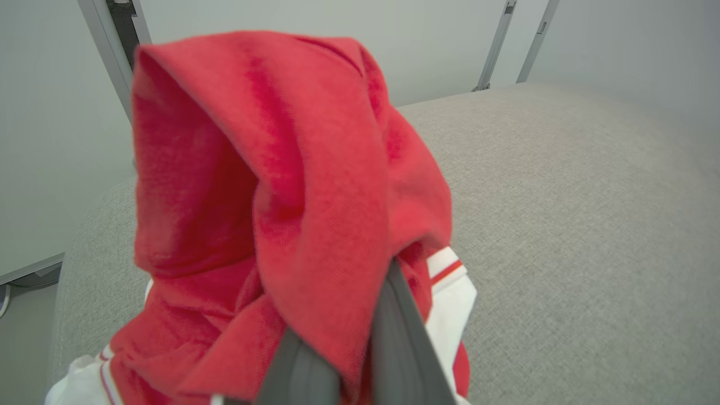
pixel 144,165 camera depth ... 0.084 meters
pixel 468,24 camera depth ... 0.861 meters
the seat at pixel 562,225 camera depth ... 0.254 meters
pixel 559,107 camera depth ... 0.491 meters
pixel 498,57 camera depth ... 1.065 meters
